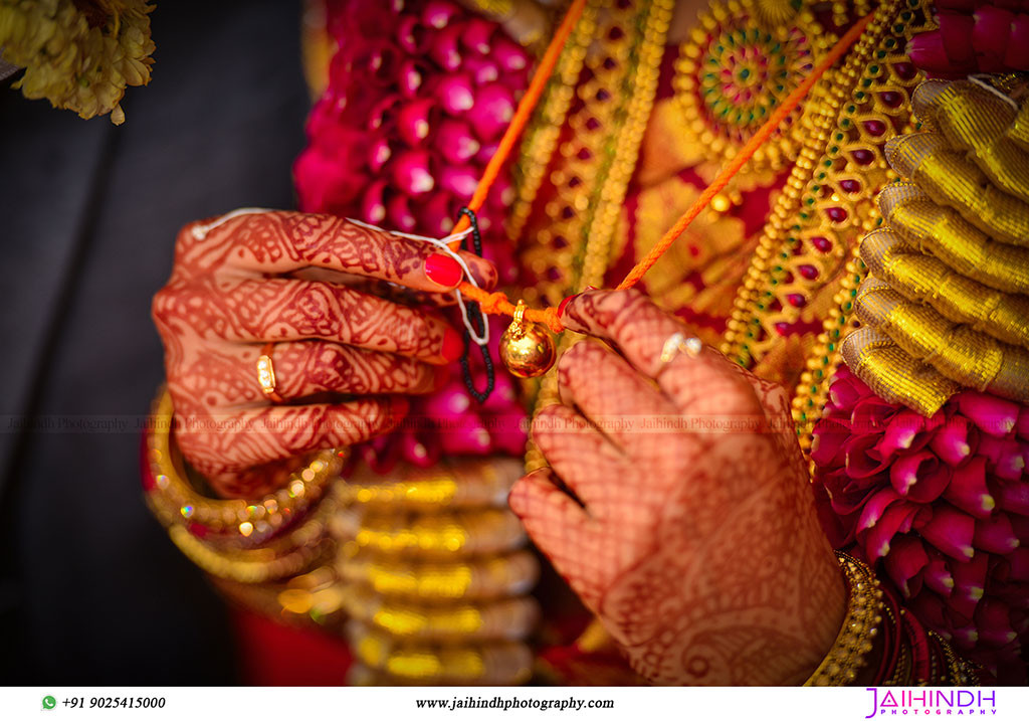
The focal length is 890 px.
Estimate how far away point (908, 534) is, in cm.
28.5
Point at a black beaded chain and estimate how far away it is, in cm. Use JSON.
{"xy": [475, 320], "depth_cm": 33.0}
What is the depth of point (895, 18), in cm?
29.4
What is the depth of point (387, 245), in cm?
29.5
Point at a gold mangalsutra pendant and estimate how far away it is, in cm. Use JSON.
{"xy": [526, 346], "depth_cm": 28.1}
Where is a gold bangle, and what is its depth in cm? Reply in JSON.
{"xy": [228, 511], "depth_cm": 37.8}
